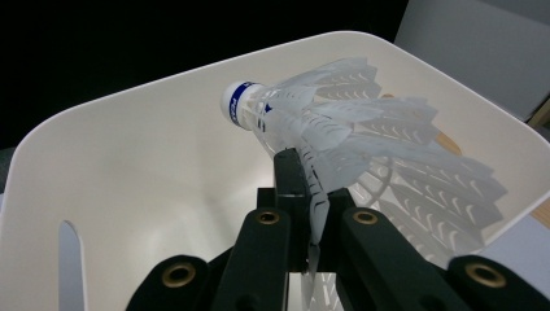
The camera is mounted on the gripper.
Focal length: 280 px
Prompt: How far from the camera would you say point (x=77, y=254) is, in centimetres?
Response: 17.0 centimetres

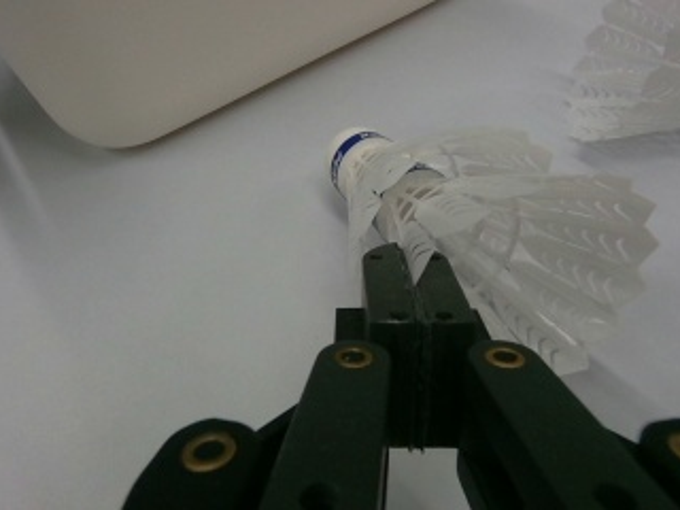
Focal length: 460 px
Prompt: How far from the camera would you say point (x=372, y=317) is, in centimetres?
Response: 7.9 centimetres

